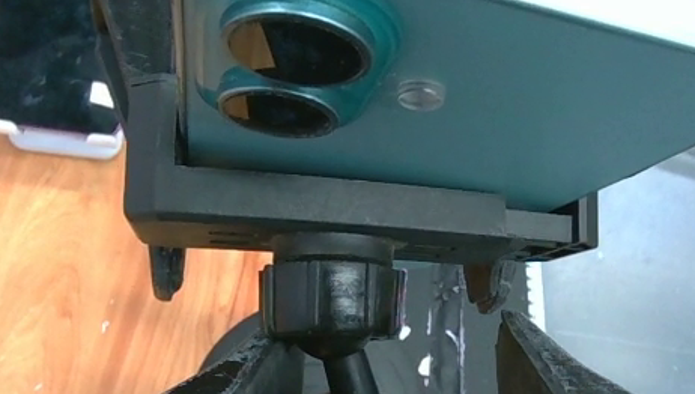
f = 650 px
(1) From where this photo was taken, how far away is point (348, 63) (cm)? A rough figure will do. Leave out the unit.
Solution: 7
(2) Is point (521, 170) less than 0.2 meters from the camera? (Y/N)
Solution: Y
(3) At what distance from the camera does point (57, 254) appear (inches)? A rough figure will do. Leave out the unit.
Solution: 16
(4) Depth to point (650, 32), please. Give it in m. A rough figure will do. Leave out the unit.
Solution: 0.07
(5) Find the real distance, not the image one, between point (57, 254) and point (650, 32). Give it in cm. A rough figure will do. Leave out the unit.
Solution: 39
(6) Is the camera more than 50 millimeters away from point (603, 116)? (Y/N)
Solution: Y
